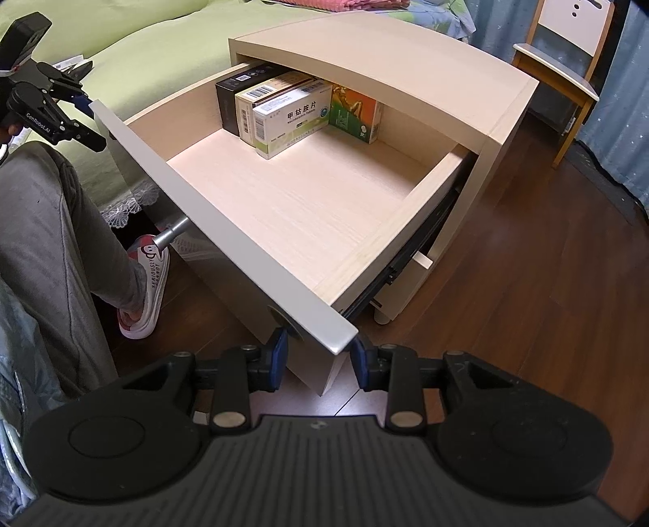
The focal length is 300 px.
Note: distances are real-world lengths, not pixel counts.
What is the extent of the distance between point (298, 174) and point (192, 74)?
36.9cm

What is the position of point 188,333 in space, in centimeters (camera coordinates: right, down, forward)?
(-28.8, 15.6, 60.9)

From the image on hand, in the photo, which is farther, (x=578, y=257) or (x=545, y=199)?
(x=545, y=199)

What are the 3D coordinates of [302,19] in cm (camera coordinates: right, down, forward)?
(-3.1, -43.6, 41.5)

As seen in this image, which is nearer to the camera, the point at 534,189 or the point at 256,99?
the point at 256,99

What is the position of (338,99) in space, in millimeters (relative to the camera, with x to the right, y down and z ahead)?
(25, -226, 380)

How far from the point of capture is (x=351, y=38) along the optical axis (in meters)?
0.346

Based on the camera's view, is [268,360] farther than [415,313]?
No

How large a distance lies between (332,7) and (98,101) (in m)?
0.800

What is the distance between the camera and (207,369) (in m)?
0.084

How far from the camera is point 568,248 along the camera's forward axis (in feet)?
2.530

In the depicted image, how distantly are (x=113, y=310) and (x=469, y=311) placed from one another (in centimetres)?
86.5

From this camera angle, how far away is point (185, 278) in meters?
0.676

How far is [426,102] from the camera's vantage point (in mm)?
244

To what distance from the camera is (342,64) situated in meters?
0.283

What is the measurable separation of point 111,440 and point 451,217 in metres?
0.357

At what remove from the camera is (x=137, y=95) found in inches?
16.82

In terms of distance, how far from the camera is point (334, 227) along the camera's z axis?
324 millimetres

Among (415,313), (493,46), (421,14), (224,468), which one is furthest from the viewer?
(493,46)

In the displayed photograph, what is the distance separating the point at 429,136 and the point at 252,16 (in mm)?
676

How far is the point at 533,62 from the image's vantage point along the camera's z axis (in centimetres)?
76.1

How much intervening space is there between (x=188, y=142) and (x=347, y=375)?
508 millimetres

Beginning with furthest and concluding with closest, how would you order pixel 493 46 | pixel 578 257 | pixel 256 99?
pixel 493 46 → pixel 578 257 → pixel 256 99
